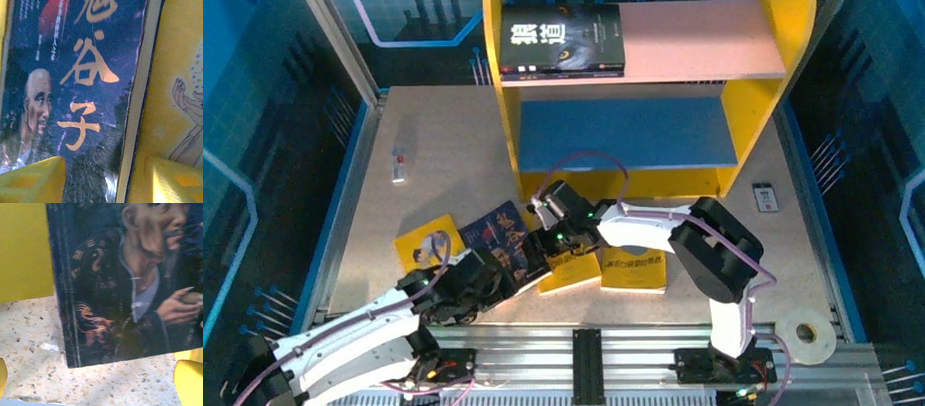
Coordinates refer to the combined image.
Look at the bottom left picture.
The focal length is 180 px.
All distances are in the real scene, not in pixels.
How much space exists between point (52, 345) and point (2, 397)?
0.151 feet

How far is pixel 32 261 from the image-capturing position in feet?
0.281

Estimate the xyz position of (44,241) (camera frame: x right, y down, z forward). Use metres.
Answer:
(-0.028, -0.031, 0.086)

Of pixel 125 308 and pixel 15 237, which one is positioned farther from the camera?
pixel 125 308

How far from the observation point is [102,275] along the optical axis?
0.101 m

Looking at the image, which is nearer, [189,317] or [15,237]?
[15,237]

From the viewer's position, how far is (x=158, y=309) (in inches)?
4.55

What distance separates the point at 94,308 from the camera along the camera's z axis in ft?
0.342

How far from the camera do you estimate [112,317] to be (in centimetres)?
10.9

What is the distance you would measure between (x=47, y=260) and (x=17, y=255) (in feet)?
0.047

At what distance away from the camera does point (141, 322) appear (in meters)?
0.115

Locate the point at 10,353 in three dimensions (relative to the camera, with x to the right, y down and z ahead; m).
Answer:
(-0.055, 0.030, 0.105)

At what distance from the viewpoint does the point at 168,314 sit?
0.118 m

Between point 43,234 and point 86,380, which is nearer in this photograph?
point 43,234

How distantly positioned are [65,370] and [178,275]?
9.8 cm

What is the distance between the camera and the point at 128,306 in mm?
110

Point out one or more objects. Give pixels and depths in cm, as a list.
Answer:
- dark paper-covered portrait book (132, 285): 10.8 cm
- speckled grey tabletop (32, 377): 11.4 cm

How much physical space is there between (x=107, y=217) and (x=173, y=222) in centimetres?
4.0
